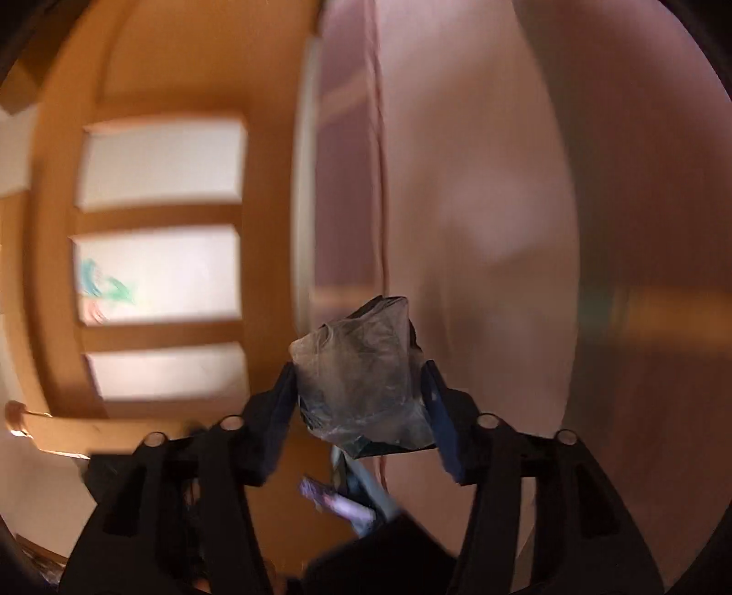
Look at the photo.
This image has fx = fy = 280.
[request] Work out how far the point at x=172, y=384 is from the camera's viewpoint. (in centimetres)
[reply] The point at x=172, y=384 sits about 38.1cm away.
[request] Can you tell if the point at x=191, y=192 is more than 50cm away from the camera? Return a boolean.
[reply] False
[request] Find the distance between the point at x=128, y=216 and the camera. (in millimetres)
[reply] Its depth is about 293mm.
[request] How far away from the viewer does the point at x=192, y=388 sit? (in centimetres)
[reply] Close to 39.4cm.
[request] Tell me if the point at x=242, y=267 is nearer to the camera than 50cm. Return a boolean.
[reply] True
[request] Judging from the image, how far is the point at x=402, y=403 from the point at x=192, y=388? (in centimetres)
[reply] That's roughly 43.1cm.
